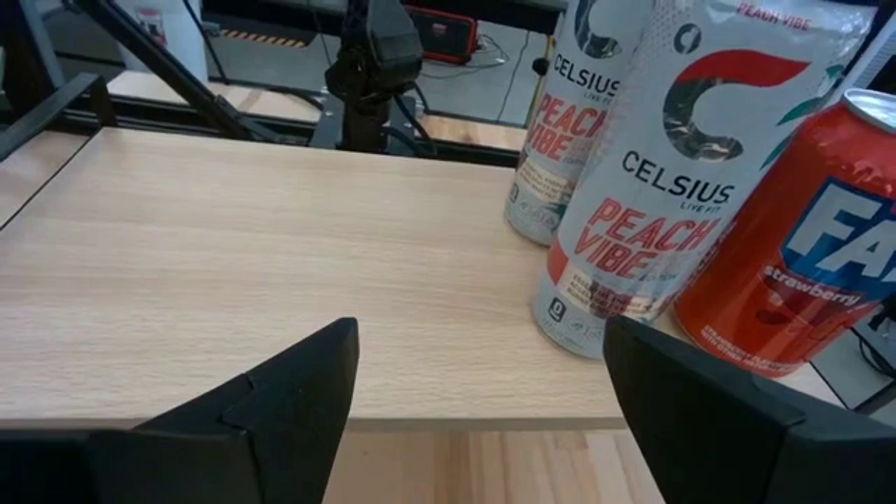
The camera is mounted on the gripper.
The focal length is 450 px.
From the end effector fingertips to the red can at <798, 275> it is 145 mm.
